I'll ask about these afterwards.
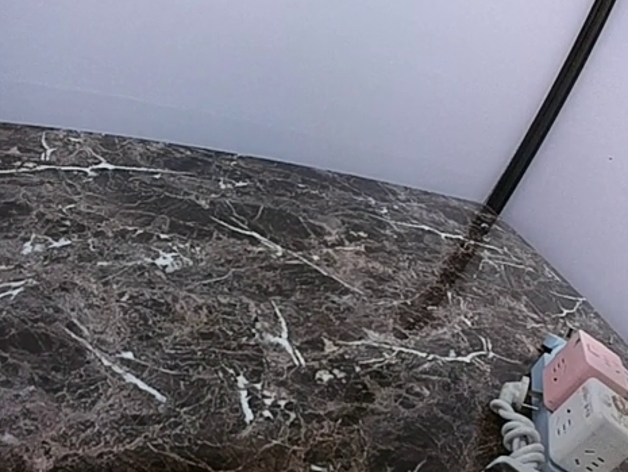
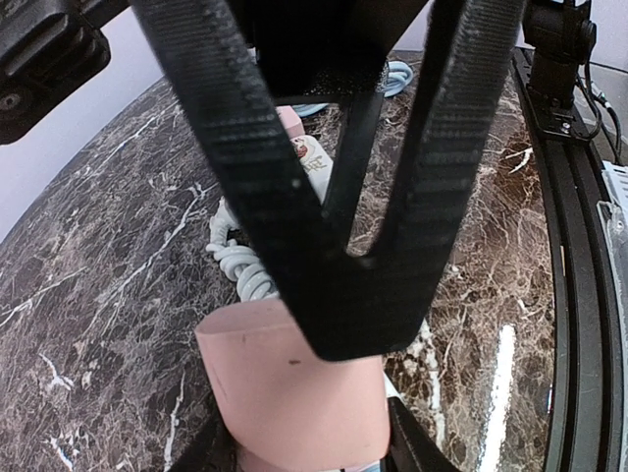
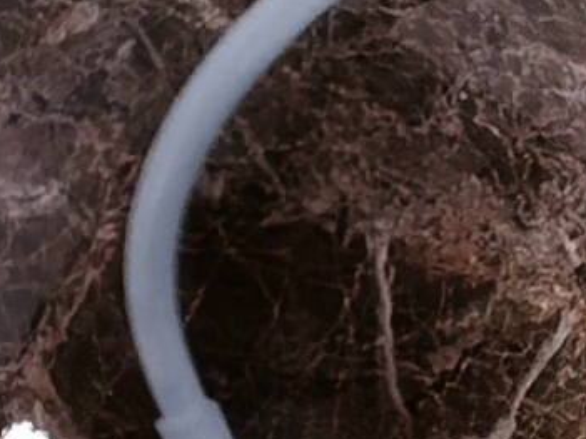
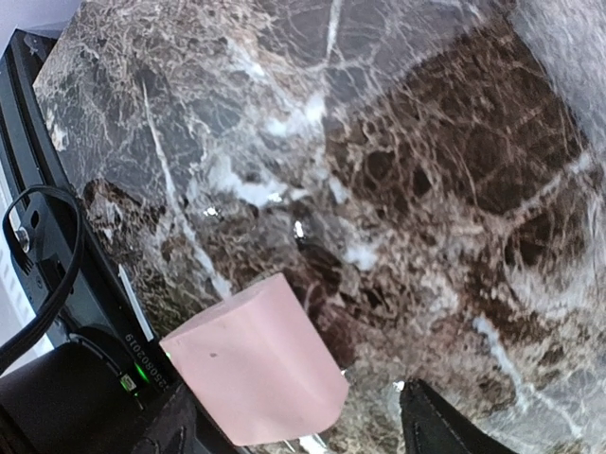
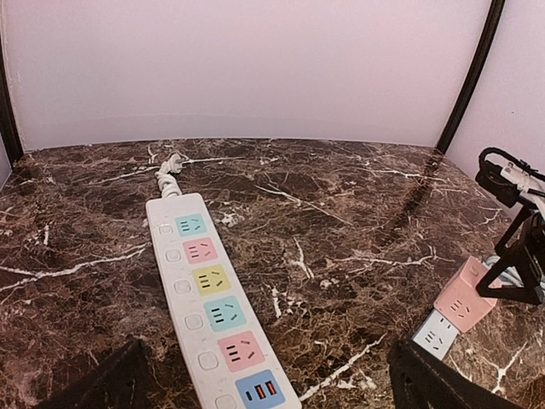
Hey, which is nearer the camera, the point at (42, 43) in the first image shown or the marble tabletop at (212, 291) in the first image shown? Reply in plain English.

The marble tabletop at (212, 291) in the first image shown is in front.

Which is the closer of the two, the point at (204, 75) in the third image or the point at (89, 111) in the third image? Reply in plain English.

The point at (204, 75) in the third image is in front.

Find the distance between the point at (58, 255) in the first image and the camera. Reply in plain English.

It's roughly 12.7 inches from the lens.

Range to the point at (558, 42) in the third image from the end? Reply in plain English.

Its depth is about 4.3 inches.

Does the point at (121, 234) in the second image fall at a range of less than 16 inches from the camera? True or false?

true

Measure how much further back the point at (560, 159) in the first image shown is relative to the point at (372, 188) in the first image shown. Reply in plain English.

It's 5.8 inches farther away.

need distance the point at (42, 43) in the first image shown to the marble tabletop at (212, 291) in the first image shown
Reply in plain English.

Around 14.5 inches, point to point.

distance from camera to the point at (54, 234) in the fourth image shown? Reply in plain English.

I'd say 4.9 inches.

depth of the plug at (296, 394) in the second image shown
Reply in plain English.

It's about 2.7 inches away.

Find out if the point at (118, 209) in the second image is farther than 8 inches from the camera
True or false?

true

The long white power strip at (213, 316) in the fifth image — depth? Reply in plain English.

Close to 10.3 inches.

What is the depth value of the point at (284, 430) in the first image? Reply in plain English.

It's about 11.0 inches away.

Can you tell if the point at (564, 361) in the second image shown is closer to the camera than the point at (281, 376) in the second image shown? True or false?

false

